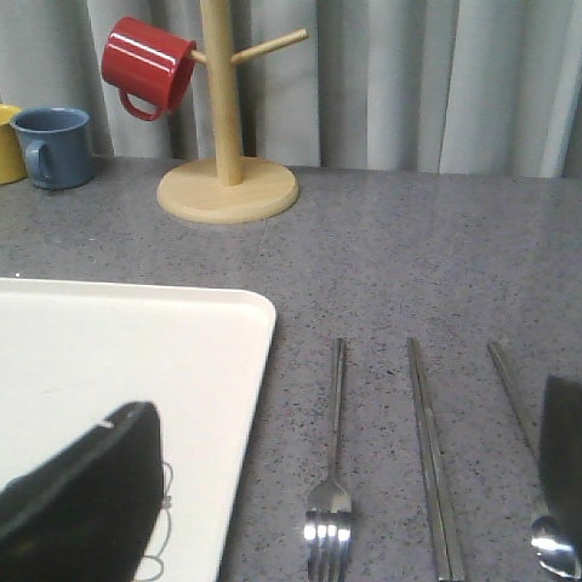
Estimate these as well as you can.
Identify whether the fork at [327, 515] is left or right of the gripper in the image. Left.
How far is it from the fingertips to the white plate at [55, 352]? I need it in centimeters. 37.3cm.
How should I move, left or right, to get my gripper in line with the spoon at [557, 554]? Right.
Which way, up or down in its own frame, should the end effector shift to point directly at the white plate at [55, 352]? Down.
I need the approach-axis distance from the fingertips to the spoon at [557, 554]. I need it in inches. 5.7in.
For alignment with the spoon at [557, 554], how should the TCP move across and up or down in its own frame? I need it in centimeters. Right: 10.6cm / down: 17.3cm.
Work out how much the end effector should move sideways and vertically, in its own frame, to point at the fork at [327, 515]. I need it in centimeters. Left: 1.3cm / down: 16.3cm.
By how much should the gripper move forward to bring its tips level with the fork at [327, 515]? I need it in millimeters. 160mm.
